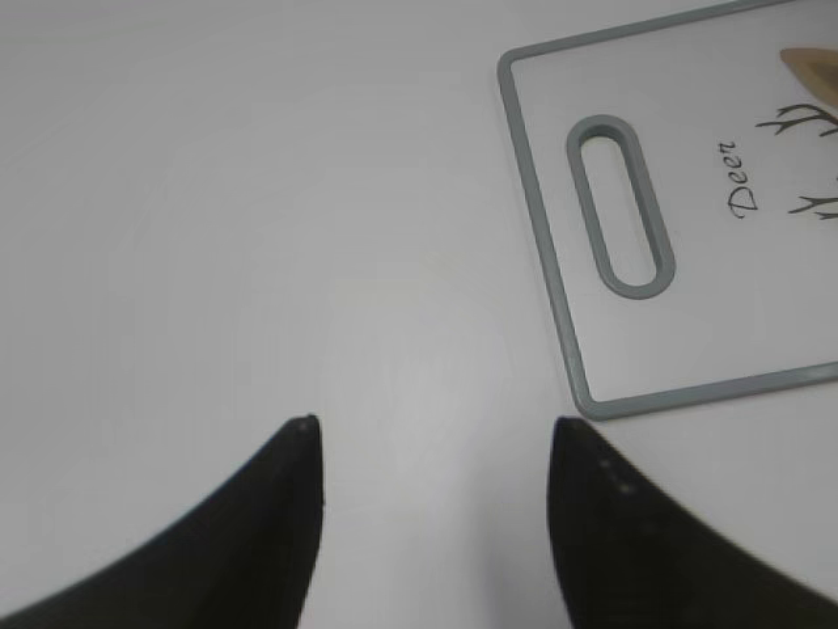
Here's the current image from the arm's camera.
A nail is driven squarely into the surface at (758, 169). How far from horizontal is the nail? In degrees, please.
90
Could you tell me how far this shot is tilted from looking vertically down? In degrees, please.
16
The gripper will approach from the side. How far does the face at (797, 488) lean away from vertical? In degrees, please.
90
